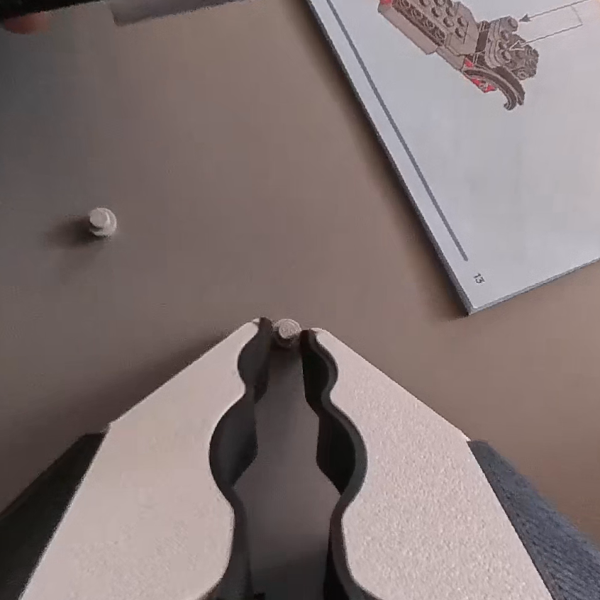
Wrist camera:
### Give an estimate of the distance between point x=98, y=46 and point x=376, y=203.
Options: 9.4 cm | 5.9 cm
9.4 cm

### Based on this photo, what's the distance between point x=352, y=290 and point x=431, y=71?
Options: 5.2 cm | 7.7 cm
7.7 cm

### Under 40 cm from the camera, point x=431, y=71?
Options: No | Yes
Yes

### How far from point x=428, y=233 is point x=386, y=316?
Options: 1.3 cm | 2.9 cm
2.9 cm

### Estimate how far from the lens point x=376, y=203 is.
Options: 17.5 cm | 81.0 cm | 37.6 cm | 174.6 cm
17.5 cm

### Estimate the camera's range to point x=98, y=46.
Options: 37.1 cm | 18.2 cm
18.2 cm

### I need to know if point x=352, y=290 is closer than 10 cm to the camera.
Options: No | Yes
No

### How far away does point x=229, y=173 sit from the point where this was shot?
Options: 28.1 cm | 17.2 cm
17.2 cm

